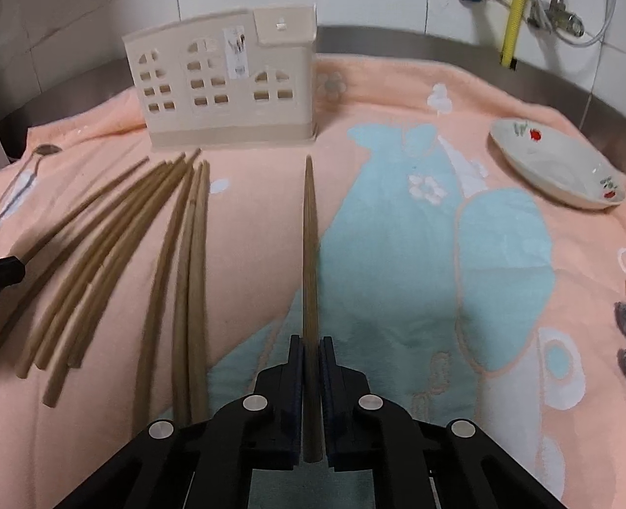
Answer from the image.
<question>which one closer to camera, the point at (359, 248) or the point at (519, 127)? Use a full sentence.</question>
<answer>Weighing the point at (359, 248) against the point at (519, 127) for camera distance, the nearer is the point at (359, 248).</answer>
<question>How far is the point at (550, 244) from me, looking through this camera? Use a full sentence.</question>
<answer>The z-distance from the camera to the point at (550, 244) is 18.6 centimetres.</answer>
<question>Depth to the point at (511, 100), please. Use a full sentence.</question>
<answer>Measured from the camera, the point at (511, 100) is 30.5 centimetres away.</answer>
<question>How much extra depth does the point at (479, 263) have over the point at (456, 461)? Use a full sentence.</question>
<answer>The distance from the camera to the point at (479, 263) exceeds that to the point at (456, 461) by 12.5 centimetres.</answer>
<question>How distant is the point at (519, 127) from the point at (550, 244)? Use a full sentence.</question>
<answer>The distance from the point at (550, 244) to the point at (519, 127) is 21.1 centimetres.</answer>
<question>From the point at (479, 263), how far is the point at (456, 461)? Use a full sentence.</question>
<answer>The 3D distance between the point at (479, 263) and the point at (456, 461) comes to 15.2 centimetres.</answer>
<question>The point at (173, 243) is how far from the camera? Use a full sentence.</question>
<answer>As far as I can tell, the point at (173, 243) is 19.2 centimetres from the camera.</answer>
